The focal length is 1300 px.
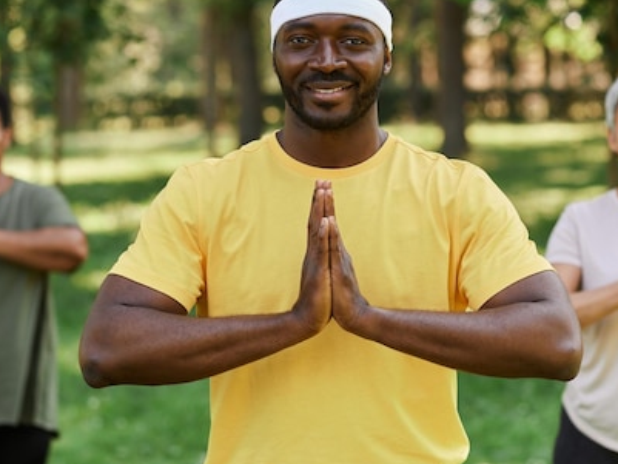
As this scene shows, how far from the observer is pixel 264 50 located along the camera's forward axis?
42.8 meters

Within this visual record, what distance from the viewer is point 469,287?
2.49 m

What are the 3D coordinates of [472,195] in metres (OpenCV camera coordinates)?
(0.32, -0.07, 2.51)

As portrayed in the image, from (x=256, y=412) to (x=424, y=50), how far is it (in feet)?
136

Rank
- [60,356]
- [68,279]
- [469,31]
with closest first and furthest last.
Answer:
[60,356], [68,279], [469,31]

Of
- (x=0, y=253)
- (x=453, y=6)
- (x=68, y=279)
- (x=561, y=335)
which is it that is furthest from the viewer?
(x=453, y=6)

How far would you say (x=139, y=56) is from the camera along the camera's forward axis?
14826 mm

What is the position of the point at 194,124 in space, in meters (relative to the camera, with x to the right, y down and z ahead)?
(-3.78, -3.58, 43.17)

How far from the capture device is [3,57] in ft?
48.2

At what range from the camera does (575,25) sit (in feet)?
21.5

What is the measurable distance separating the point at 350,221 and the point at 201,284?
32 centimetres

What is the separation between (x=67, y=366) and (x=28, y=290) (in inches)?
222

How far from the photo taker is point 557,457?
391 cm

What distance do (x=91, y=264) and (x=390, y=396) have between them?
37.6 feet

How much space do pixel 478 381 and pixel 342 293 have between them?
7208 millimetres

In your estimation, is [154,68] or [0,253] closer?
[0,253]

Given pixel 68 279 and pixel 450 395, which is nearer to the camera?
pixel 450 395

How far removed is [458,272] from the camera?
254 cm

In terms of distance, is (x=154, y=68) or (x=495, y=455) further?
(x=154, y=68)

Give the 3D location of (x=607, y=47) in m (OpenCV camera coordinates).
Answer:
(1.49, -0.92, 6.48)

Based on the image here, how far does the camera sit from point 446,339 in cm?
234

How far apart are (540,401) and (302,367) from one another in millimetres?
6587

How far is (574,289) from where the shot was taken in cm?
380
